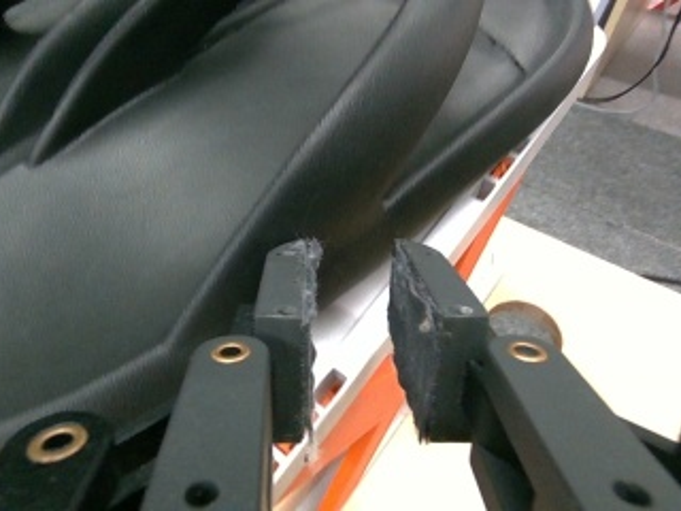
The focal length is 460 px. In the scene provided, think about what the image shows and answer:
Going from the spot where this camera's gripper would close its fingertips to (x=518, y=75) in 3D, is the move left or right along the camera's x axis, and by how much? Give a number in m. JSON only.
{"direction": "right", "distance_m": 0.061}

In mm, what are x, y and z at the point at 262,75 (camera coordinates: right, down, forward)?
(-27, -63, 160)

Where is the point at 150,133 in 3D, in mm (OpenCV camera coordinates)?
(-62, -40, 147)

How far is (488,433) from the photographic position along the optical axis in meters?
0.072

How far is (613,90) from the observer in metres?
1.445

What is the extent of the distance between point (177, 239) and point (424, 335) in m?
0.080

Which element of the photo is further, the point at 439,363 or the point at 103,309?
the point at 103,309

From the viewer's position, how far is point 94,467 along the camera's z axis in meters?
0.051

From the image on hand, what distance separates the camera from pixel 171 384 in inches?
3.57

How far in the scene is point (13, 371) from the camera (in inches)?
4.31

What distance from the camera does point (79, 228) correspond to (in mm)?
130

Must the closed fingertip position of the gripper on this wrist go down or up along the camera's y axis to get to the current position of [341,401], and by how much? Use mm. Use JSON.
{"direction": "down", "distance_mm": 32}

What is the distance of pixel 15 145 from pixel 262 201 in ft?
0.330

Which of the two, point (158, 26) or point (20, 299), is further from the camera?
point (158, 26)

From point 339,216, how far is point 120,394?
0.208 ft

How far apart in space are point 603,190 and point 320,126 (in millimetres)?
1312

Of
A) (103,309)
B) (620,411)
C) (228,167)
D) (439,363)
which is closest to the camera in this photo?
(439,363)

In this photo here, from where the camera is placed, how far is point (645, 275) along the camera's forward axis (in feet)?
3.504

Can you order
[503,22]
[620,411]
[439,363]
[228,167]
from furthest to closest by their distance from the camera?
[620,411]
[503,22]
[228,167]
[439,363]

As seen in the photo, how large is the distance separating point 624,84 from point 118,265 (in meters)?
1.710

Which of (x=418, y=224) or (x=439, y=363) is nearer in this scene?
(x=439, y=363)

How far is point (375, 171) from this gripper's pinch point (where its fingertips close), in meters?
0.028

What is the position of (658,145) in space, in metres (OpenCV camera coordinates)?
(0.862, -0.298, 1.299)

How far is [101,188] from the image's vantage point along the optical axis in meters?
0.136

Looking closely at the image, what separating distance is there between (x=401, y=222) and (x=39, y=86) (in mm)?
123

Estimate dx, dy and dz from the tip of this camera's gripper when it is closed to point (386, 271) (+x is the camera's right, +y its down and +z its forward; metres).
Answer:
(0.010, -0.002, 0.017)

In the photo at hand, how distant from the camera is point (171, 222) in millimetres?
132
